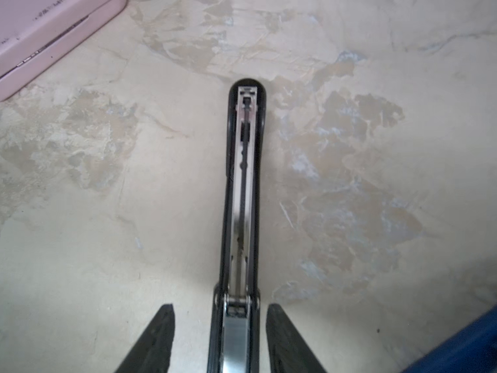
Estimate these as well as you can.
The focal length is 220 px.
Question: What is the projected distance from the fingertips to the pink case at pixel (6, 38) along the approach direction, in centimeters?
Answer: 15.9 centimeters.

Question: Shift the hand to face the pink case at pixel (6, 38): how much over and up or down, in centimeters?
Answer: 17.5 centimeters to the left, 11.3 centimeters up.

